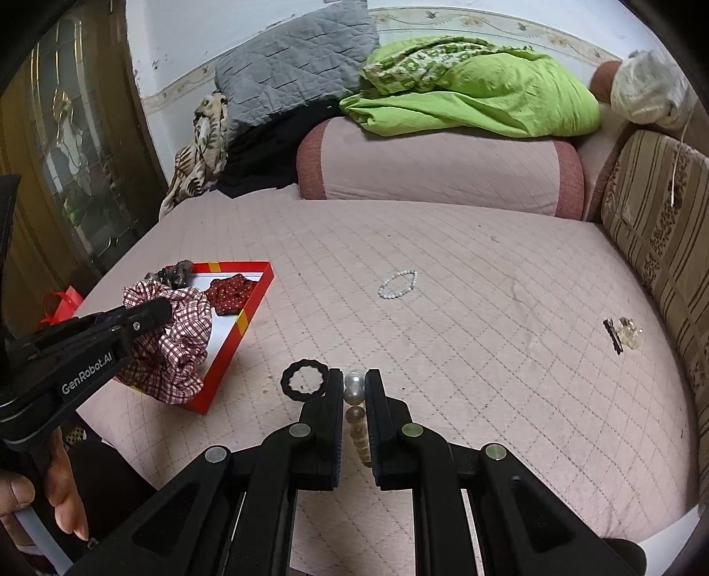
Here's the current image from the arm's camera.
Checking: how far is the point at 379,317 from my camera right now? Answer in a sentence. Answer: The point at 379,317 has a depth from the camera of 36.2 centimetres.
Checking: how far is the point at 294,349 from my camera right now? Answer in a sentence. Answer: The point at 294,349 has a depth from the camera of 33.6 centimetres.
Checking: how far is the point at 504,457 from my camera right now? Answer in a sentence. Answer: The point at 504,457 has a depth from the camera of 6.2 centimetres.
